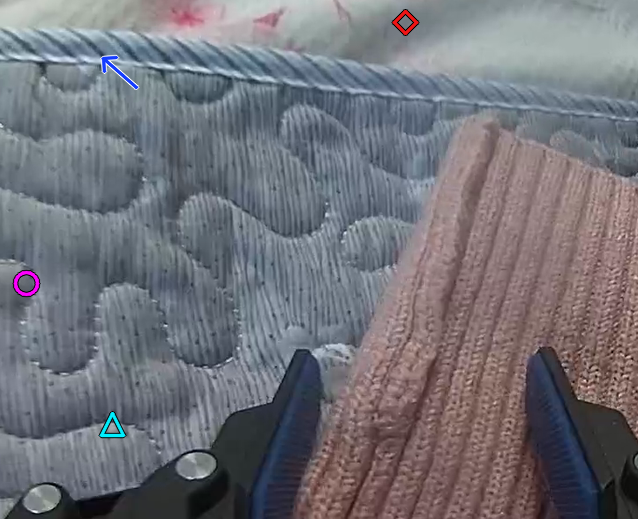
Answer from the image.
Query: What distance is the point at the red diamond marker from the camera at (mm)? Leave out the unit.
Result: 171
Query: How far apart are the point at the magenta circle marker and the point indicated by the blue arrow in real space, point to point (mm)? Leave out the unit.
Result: 59
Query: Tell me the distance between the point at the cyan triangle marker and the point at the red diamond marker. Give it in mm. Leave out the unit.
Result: 151
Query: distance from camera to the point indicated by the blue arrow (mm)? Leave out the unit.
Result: 125
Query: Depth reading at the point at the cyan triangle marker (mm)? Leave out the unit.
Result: 107
